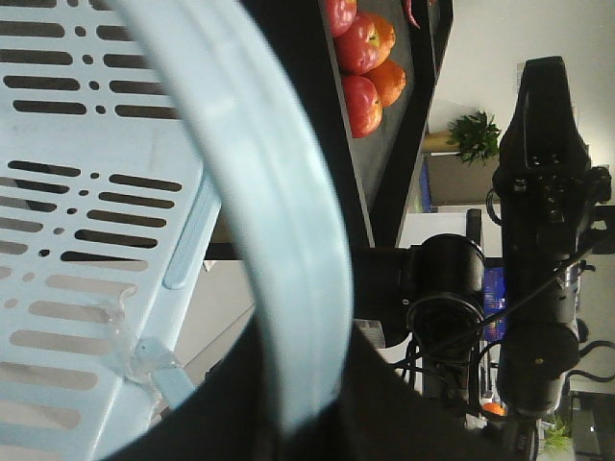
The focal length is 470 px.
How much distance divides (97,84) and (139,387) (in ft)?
0.643

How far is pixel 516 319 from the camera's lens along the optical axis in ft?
1.243

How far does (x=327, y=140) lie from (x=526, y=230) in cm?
40.3

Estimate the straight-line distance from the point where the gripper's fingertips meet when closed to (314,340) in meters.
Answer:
0.040

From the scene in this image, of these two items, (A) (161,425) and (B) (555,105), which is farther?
(B) (555,105)

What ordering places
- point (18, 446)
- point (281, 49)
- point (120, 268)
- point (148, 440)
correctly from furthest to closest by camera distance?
point (281, 49) → point (120, 268) → point (18, 446) → point (148, 440)

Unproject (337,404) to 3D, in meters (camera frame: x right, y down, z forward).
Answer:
(0.007, 0.030, 0.075)

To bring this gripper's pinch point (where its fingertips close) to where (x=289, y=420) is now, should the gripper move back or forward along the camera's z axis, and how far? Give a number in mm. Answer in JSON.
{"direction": "back", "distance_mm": 39}

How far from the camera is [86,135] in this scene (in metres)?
0.320

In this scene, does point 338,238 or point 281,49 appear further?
point 281,49

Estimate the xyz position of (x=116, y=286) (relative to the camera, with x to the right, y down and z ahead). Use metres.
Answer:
(-0.094, 0.039, 0.250)

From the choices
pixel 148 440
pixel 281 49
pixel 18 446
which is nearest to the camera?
pixel 148 440

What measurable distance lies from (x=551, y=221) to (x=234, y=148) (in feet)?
1.039

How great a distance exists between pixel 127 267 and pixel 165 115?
0.378 ft

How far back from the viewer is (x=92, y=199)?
0.985 ft

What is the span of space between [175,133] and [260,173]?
0.874ft

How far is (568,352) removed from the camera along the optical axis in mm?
370

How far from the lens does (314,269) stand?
7.1cm

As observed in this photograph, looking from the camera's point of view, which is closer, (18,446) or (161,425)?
(161,425)

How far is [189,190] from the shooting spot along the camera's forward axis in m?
0.295

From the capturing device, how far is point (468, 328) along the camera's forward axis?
40.2cm

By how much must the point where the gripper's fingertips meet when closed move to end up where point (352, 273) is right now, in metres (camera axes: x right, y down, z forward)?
(0.055, 0.030, 0.347)

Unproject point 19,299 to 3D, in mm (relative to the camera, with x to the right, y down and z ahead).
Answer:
(-143, 45, 247)

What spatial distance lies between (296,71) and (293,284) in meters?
0.622

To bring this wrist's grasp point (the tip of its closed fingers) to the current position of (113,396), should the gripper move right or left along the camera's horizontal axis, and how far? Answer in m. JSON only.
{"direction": "left", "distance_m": 0.081}

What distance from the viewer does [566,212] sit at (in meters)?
0.321

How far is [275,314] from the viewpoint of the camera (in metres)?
0.080
